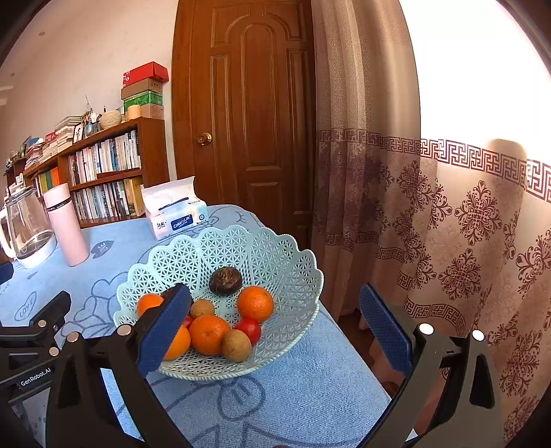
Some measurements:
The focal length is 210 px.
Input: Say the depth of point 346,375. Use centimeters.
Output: About 14.2 centimeters
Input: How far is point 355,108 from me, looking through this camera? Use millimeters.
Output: About 594 millimeters
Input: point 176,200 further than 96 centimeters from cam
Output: No
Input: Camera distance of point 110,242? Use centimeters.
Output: About 37.6 centimeters
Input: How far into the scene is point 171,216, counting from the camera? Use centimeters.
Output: About 39.0 centimeters
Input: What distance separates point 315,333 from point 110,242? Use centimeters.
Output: About 45.7 centimeters
